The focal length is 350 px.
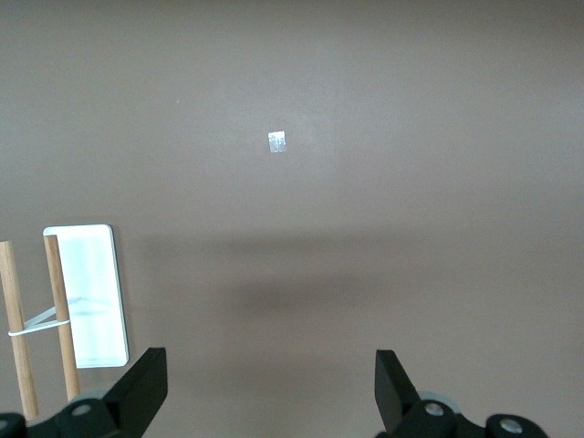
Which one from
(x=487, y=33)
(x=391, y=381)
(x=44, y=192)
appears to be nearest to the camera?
(x=391, y=381)

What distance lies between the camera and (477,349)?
59.5cm

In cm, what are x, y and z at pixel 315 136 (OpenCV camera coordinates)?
(3.2, -13.4, 54.7)

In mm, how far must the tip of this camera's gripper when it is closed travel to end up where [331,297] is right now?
430

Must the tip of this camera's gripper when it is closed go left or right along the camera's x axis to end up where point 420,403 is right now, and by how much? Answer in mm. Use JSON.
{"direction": "right", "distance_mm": 49}

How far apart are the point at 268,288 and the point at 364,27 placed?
429 mm

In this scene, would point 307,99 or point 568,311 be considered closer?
point 307,99

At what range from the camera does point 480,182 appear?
21.90 inches

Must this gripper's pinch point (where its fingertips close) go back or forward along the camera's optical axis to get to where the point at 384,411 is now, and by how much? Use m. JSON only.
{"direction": "back", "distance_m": 0.032}

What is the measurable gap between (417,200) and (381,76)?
199mm

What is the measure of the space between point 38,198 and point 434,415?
651mm

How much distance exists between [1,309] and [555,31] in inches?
38.58

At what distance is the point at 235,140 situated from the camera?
54.8cm

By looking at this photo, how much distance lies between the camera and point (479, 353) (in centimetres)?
59.7

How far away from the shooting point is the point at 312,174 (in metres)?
0.555

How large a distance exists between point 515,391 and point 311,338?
36.6 centimetres

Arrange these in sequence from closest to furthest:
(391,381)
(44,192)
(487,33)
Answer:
(391,381) → (487,33) → (44,192)

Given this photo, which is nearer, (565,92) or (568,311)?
(565,92)

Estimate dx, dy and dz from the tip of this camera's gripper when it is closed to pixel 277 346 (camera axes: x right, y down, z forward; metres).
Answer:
(-0.018, 0.146, 0.432)

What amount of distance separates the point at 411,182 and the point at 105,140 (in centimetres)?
48.4

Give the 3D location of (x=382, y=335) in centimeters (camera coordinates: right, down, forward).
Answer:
(14.8, 18.9, 59.3)

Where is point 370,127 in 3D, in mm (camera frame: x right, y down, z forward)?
(117, -147, 545)

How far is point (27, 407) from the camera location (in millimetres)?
460

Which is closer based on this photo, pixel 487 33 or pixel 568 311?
pixel 487 33

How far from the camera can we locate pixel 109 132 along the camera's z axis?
1.794 ft

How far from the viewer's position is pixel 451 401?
60.4 cm

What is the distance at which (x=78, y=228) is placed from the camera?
1.843ft
